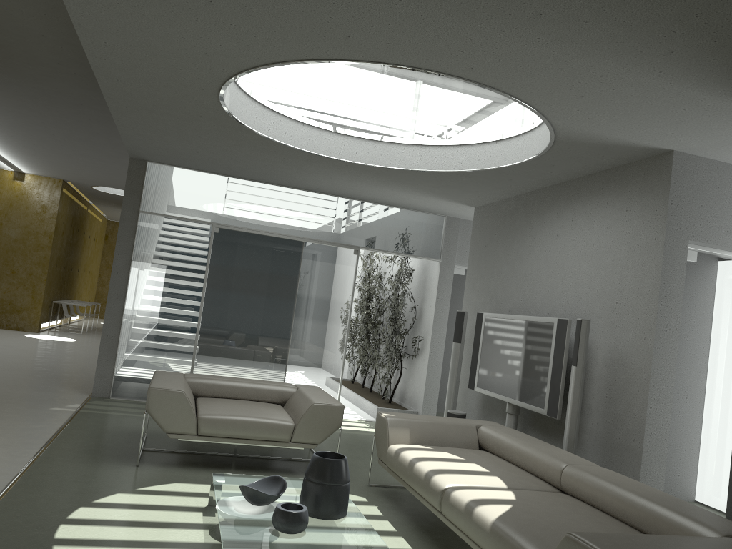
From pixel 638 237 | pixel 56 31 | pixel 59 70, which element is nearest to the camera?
pixel 638 237

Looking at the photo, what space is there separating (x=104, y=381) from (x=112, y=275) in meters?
1.18

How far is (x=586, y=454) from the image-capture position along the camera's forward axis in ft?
15.8

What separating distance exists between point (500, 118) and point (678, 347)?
2168mm

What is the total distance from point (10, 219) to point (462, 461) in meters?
12.4

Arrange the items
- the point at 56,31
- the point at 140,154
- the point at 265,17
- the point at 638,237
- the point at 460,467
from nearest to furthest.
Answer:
the point at 265,17 < the point at 460,467 < the point at 638,237 < the point at 56,31 < the point at 140,154

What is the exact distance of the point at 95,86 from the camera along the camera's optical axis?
21.9ft

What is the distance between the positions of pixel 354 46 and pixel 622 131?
6.29 feet

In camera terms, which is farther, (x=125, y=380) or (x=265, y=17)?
(x=125, y=380)

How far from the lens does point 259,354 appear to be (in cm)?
747

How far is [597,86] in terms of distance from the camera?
3.49 m

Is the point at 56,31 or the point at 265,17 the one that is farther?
the point at 56,31

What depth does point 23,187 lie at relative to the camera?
43.7 ft

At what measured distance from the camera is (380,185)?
6.87m

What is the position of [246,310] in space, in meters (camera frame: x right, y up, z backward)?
(-1.41, -0.42, -7.44)

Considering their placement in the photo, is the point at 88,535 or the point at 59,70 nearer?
the point at 88,535

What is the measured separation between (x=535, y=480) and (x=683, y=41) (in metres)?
2.56

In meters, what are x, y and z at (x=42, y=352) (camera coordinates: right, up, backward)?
(-5.26, -1.26, -10.30)

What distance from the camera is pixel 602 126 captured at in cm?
410

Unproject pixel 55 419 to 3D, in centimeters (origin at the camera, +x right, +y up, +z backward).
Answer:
(-278, -130, -568)

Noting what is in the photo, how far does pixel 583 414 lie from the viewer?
4912 mm

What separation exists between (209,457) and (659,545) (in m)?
3.58

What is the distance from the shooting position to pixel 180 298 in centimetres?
728
